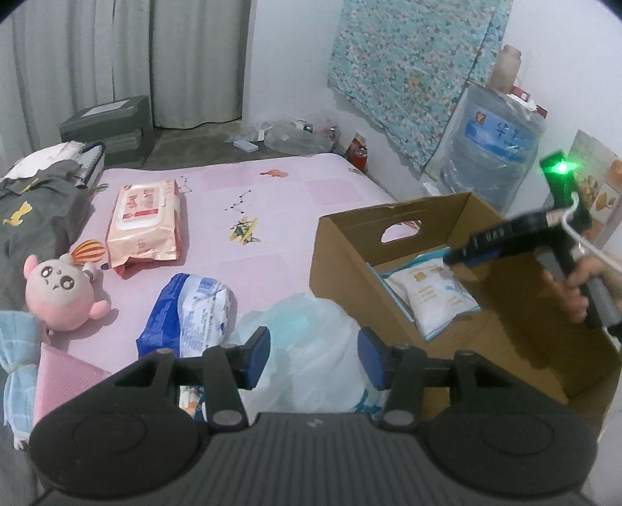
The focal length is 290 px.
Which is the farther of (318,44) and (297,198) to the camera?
(318,44)

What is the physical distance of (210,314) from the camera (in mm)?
286

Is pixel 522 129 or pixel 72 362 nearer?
pixel 72 362

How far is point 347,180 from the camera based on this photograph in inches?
24.29

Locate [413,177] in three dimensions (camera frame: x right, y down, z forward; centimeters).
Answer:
(47.6, -41.3, 129.8)

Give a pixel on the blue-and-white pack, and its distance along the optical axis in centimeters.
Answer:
[191, 308], 28.3 centimeters

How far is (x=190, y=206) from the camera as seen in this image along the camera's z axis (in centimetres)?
47.8

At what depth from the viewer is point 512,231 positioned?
9.38 inches

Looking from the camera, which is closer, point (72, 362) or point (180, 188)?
point (72, 362)

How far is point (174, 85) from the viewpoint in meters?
1.688

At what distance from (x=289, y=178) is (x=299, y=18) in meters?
1.617

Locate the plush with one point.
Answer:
(58, 292)

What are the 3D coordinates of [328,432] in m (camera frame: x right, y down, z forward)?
(0.003, 0.037, 0.055)

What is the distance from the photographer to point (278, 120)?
1892mm

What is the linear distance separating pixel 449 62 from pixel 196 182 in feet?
3.529

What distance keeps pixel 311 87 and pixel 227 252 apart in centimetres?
181.7

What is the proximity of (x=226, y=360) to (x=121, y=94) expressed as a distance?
95.78 inches

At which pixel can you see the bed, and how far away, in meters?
(272, 210), 0.498 meters

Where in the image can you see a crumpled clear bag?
(307,343)

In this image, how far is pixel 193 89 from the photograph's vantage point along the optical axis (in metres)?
1.751

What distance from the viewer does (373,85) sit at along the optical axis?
1.343 m
